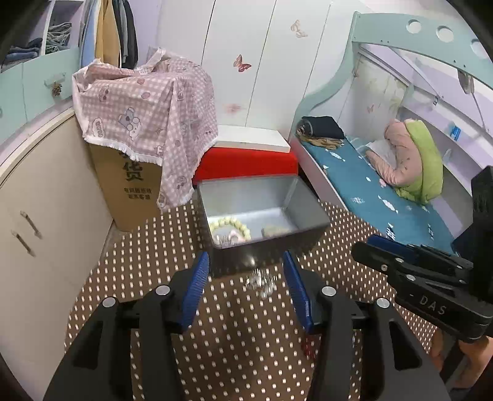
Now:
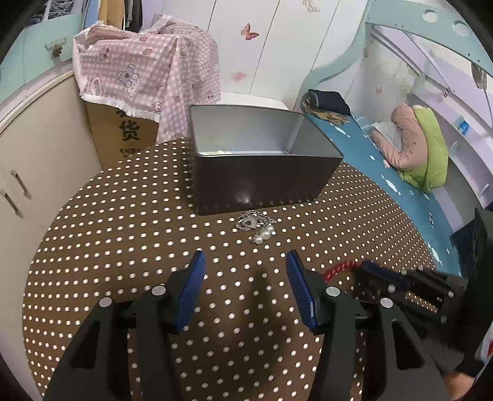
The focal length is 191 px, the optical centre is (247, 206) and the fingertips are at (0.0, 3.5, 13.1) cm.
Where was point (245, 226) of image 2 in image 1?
[252, 286]
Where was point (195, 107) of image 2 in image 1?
[203, 185]
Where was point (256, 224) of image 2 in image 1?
[261, 282]
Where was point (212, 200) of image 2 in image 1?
[224, 265]
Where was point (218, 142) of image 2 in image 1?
[224, 208]
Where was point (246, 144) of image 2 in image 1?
[248, 205]
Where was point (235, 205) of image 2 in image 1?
[243, 268]
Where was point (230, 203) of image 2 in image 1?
[239, 266]
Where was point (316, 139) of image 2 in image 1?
[308, 203]
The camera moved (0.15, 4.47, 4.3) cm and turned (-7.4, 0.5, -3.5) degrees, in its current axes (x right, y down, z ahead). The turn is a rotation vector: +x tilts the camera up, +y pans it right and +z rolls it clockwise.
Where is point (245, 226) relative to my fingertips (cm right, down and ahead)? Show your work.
In image 1: (252, 286)
Lens distortion: too large to triangulate
Depth by eye ≈ 17.5 cm
Right of the camera = (x - centre x) * depth / focal length = (245 - 247) * 17.5 / 191 = -0.2 cm
Down from the camera = (y - centre y) * depth / focal length = (226 - 206) * 17.5 / 191 = 1.8 cm
Offset = (right, down, depth) - fingertips = (-0.2, 1.8, 17.5) - (0.0, 3.5, 13.1) = (-0.2, -1.7, 4.4) cm
Is that point where the fingertips would close? no
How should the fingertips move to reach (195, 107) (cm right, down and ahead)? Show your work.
In image 1: (203, 185)
Lens distortion: too large to triangulate
Depth by eye ≈ 17.3 cm
Right of the camera ≈ -5.4 cm
Down from the camera ≈ -10.2 cm
Offset = (right, down, depth) - fingertips = (-5.4, -10.2, 17.3) - (0.0, 3.5, 13.1) = (-5.4, -13.7, 4.2) cm
Is that point where the fingertips would close? no
